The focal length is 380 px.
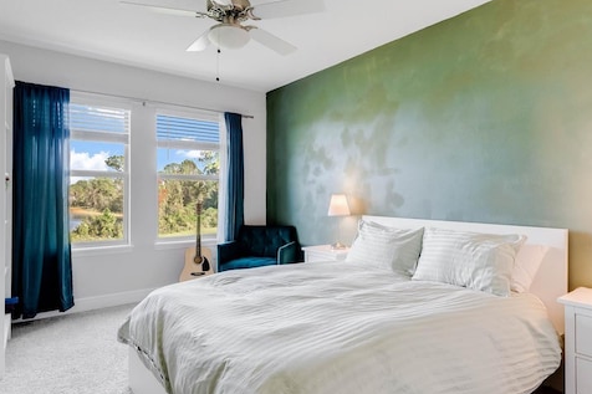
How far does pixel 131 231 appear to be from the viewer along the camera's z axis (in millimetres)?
4397

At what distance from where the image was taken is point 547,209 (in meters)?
2.54

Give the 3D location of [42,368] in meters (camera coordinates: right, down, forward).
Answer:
(-1.84, 1.24, 2.80)

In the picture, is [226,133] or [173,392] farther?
[226,133]

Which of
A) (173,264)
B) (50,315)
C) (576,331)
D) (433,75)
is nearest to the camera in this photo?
(576,331)

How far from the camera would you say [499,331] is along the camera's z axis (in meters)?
1.89

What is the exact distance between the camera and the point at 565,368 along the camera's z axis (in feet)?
6.98

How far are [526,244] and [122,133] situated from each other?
412cm

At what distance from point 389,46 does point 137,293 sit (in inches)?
151

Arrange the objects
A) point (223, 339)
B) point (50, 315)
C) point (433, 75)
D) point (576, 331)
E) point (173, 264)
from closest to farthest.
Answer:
point (223, 339)
point (576, 331)
point (433, 75)
point (50, 315)
point (173, 264)

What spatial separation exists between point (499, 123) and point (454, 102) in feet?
1.41

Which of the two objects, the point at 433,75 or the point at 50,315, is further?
the point at 50,315

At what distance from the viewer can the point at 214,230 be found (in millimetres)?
5021

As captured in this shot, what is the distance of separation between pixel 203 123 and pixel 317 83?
61.6 inches

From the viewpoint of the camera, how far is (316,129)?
456 cm

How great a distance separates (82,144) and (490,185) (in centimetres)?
403

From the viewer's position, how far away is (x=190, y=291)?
2311 mm

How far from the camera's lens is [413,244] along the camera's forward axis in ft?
9.50

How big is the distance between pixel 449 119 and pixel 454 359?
6.87 ft

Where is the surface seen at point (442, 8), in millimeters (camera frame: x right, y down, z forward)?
(1138, -1472, 2919)

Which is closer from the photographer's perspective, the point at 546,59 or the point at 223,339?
the point at 223,339

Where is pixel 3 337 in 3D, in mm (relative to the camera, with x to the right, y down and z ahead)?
(-2089, 1002, 2753)

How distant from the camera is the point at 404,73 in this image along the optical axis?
3.48 metres
